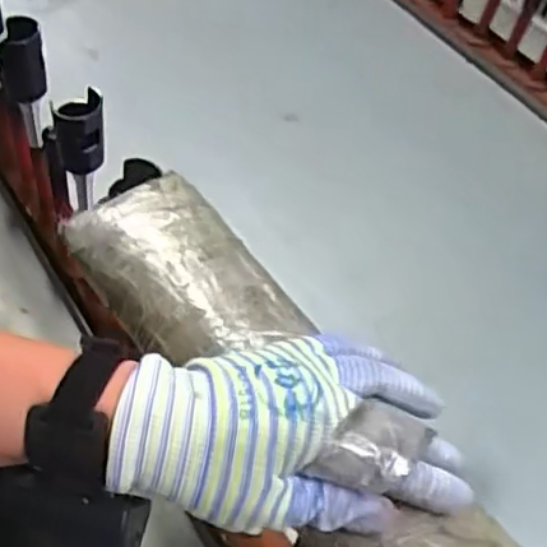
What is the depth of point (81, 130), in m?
0.610
